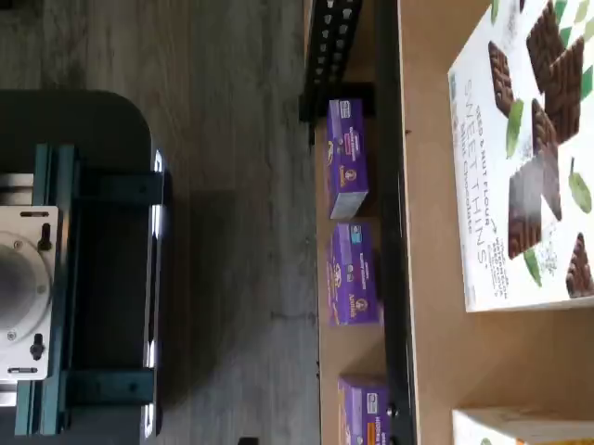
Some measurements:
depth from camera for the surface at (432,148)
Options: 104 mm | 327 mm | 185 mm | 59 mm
327 mm
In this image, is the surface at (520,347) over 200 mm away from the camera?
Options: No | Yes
Yes
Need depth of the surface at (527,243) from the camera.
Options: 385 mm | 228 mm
228 mm
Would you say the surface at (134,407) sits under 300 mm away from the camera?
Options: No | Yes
No
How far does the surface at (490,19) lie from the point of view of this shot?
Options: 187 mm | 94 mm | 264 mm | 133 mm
264 mm
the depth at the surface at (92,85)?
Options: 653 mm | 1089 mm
1089 mm
